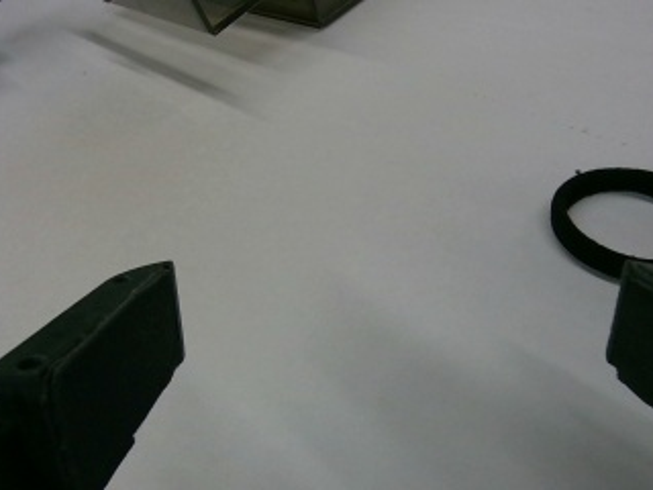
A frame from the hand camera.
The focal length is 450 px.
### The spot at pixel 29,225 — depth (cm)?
Relative to the camera, the spot at pixel 29,225 sits at a depth of 22.9 cm.

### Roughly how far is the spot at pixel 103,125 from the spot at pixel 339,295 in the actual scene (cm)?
The spot at pixel 339,295 lies at a distance from the spot at pixel 103,125 of about 20.7 cm.

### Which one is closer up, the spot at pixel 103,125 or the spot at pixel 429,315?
Out of the spot at pixel 103,125 and the spot at pixel 429,315, closest to the camera is the spot at pixel 429,315.

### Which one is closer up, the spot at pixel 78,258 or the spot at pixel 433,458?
Weighing the spot at pixel 78,258 against the spot at pixel 433,458 for camera distance, the nearer is the spot at pixel 433,458.

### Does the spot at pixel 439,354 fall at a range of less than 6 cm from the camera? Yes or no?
No.

